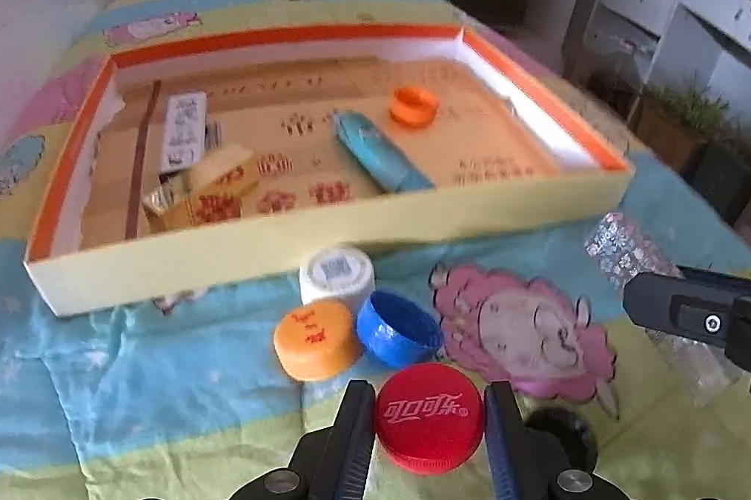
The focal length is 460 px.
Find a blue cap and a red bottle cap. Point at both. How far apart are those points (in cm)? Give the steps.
Blue cap: pixel (399, 328), depth ≈ 16.1 cm
Red bottle cap: pixel (428, 418), depth ≈ 11.3 cm
Gap in the image plane ≈ 2.1 cm
Depth gap = 16.1 - 11.3 = 4.8 cm
Total distance = sqrt(gap in the image plane^2 + depth gap^2) = sqrt(2.1^2 + 4.8^2) = 5.2 cm
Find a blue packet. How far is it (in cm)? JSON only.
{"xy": [379, 150], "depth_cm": 23.4}
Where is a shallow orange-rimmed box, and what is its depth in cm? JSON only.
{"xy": [219, 260], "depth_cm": 16.6}
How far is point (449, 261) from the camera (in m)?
0.207
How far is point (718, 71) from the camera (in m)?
1.267
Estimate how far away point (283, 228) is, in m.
0.167
